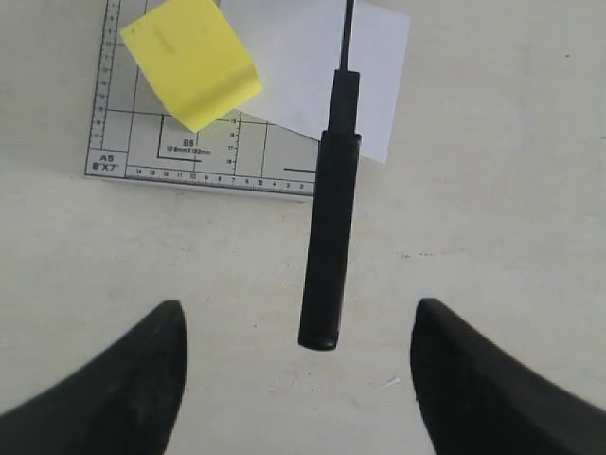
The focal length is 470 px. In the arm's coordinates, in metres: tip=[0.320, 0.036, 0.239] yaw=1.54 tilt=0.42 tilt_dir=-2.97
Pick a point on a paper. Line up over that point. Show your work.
Paper: pixel (196, 65)
Spot straight below the gripper: (313, 292)
Gap right in the image: about -0.076 m
Gap up in the image: about 0.126 m
Image right, in the arm's axes = (cos(yaw), sin(yaw)) = (cos(1.54), sin(1.54)) = (0.031, 1.000)
Image up, in the arm's axes = (-sin(yaw), cos(yaw)) = (-1.000, 0.031)
Move = gap right * image right + gap up * image up = -0.076 * (0.031, 1.000) + 0.126 * (-1.000, 0.031) = (-0.128, -0.072) m
New position = tip + move = (0.320, 0.036) + (-0.128, -0.072) = (0.192, -0.036) m
Distance to move = sqrt((-0.128)^2 + (-0.072)^2) = 0.147 m
Lined up already (within 0.02 m)? 0.147 >= 0.02, so no
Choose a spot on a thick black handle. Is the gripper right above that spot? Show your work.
Thick black handle: pixel (339, 149)
Spot straight below the gripper: (313, 292)
Gap right in the image: about 0.011 m
Gap up in the image: about 0.065 m
Image right, in the arm's axes = (cos(yaw), sin(yaw)) = (cos(1.54), sin(1.54)) = (0.031, 1.000)
Image up, in the arm's axes = (-sin(yaw), cos(yaw)) = (-1.000, 0.031)
Move = gap right * image right + gap up * image up = 0.011 * (0.031, 1.000) + 0.065 * (-1.000, 0.031) = (-0.065, 0.013) m
New position = tip + move = (0.320, 0.036) + (-0.065, 0.013) = (0.255, 0.049) m
Distance to move = sqrt((-0.065)^2 + 0.013^2) = 0.066 m
Lined up (within 0.02 m)? 0.066 >= 0.02, so no
